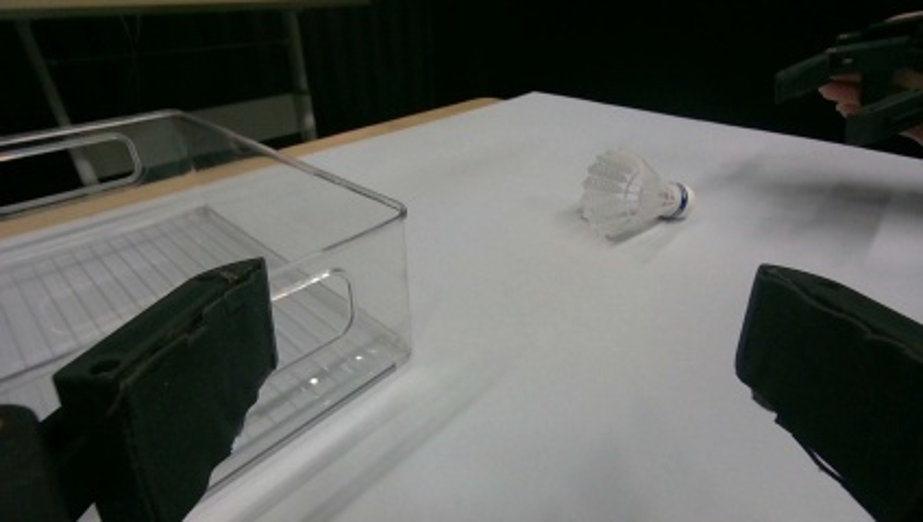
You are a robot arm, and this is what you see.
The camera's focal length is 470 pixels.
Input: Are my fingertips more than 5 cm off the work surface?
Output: Yep.
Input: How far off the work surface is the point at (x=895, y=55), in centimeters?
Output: 11.2
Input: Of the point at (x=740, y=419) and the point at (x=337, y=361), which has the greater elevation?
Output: point at (x=337, y=361)
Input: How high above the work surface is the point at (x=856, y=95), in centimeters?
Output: 8.1
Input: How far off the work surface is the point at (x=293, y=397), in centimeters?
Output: 1.8
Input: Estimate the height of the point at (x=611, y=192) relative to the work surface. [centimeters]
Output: 3.3
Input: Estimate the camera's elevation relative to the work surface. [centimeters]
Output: 16.1
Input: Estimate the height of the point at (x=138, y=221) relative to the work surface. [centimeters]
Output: 0.0
